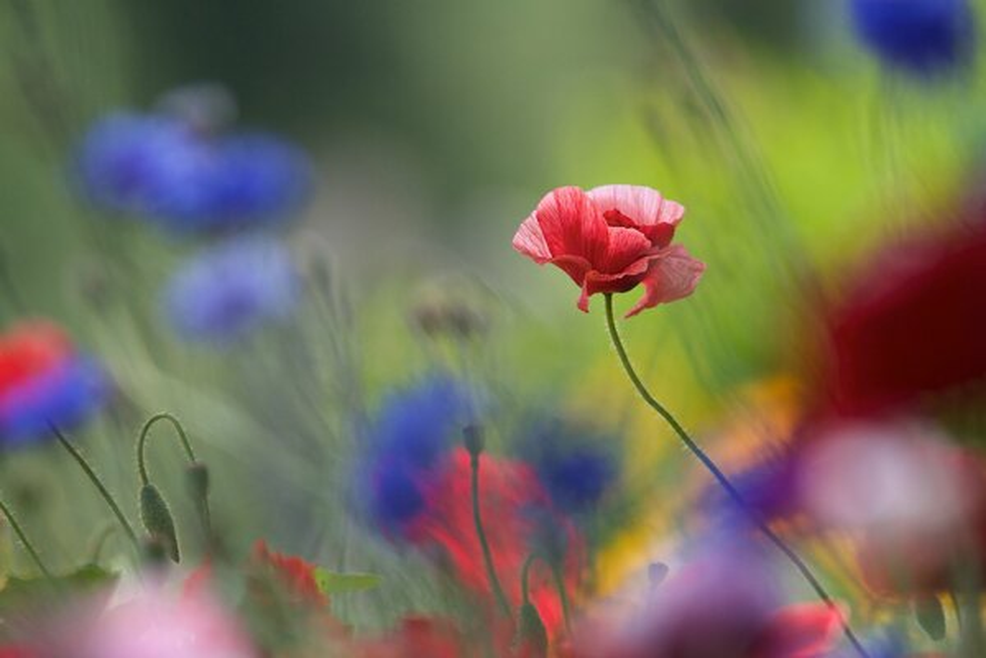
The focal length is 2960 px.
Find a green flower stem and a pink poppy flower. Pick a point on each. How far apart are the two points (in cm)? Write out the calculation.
Green flower stem: pixel (483, 537), depth ≈ 80.1 cm
Pink poppy flower: pixel (612, 242), depth ≈ 81.7 cm
Offset in the image plane ≈ 8.8 cm
Depth offset = 81.7 - 80.1 = 1.6 cm
Total distance = sqrt(offset in the image plane^2 + depth offset^2) = sqrt(8.8^2 + 1.6^2) = 8.9 cm
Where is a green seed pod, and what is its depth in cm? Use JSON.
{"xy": [158, 520], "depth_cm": 82.0}
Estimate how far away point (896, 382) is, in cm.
64.6
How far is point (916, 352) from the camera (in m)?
0.65
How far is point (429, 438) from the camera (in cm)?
121.3
